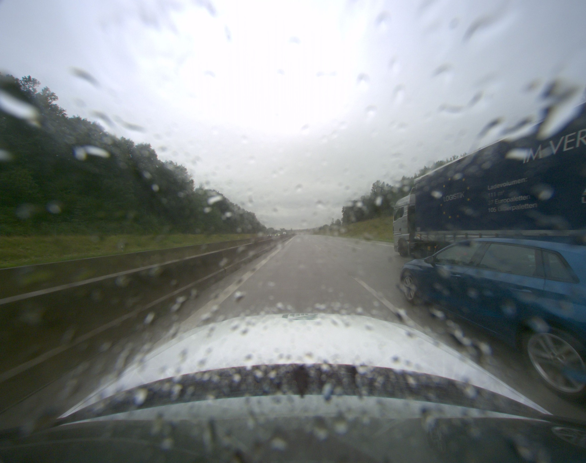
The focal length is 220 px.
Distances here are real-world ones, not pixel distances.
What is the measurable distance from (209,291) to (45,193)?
53.1m

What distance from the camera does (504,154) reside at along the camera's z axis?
6.25 meters

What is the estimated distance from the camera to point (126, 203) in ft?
166

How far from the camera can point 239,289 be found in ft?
19.4

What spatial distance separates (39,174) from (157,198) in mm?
25375

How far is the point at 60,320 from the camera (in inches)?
99.0

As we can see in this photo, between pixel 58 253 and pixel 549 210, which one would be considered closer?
pixel 549 210

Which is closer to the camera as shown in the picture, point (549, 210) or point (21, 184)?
point (549, 210)

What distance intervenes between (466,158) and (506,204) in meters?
2.40

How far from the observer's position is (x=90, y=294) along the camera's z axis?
2926 millimetres

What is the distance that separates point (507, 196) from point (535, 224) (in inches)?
40.3

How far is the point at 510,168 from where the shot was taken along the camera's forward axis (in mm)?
6063

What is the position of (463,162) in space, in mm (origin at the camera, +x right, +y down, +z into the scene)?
(5953, -2393, 7852)

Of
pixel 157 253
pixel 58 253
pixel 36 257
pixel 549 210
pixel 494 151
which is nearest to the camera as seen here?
pixel 549 210

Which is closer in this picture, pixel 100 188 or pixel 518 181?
pixel 518 181

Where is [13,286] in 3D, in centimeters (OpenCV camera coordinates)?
(-560, 110, 434)

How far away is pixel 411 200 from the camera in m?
11.5

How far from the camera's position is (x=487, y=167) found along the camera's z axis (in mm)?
6845

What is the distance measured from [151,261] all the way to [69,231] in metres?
42.2

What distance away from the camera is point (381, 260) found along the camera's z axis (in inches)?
442

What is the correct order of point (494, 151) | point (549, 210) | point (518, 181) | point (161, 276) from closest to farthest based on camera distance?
point (161, 276) → point (549, 210) → point (518, 181) → point (494, 151)

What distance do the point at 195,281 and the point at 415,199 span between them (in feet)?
35.5

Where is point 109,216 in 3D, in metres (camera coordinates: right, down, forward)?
(-39.66, -2.78, 46.46)
